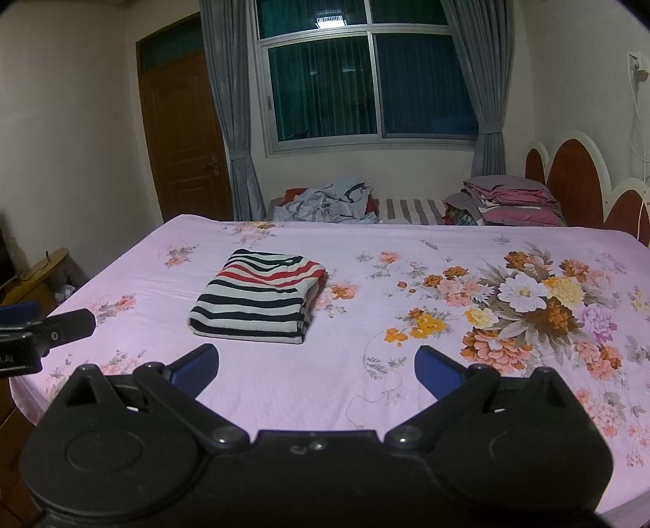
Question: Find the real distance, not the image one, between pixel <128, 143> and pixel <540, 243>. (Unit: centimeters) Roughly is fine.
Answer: It's about 310 centimeters.

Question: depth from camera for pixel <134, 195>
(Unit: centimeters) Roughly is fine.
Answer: About 243 centimeters from the camera.

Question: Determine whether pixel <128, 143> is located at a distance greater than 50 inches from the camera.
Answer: yes

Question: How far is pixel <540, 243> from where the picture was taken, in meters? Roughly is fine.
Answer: Depth: 0.71 meters.

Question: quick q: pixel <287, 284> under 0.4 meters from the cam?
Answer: no

